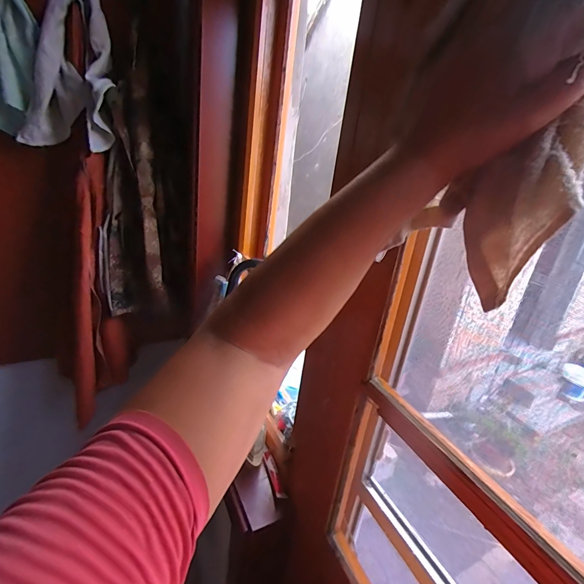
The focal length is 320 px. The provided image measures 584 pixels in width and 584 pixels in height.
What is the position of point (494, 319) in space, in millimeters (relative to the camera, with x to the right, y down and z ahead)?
(1535, 206, 2437)

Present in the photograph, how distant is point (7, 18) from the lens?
25.11 inches

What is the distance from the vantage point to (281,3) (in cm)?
65.0

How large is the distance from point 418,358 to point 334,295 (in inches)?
93.02

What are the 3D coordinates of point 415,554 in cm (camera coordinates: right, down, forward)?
(21.1, 44.5, 56.5)

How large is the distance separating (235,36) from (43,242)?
92.9 cm

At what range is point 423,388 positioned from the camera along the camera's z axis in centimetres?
242.4

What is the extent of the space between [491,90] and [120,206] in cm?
85.8

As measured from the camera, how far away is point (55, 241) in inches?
44.10

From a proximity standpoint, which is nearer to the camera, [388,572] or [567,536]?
[388,572]

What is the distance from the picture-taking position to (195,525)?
0.207m

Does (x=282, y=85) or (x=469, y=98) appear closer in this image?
(x=469, y=98)

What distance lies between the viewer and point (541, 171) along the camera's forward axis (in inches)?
8.65

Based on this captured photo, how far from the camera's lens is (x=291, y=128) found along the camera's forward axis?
813 mm

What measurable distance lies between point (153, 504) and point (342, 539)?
0.513 metres

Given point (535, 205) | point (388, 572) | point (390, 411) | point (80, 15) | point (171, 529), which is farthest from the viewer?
point (388, 572)

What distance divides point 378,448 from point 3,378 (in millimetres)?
1126

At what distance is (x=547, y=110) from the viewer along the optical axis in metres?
0.212

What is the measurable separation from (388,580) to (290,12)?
215.8 cm

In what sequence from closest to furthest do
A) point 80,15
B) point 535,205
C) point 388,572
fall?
point 535,205 < point 80,15 < point 388,572

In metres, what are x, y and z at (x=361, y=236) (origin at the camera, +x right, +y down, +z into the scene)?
(0.058, -0.047, 0.267)

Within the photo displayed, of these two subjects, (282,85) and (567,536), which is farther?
(567,536)

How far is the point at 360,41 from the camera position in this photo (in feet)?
1.284
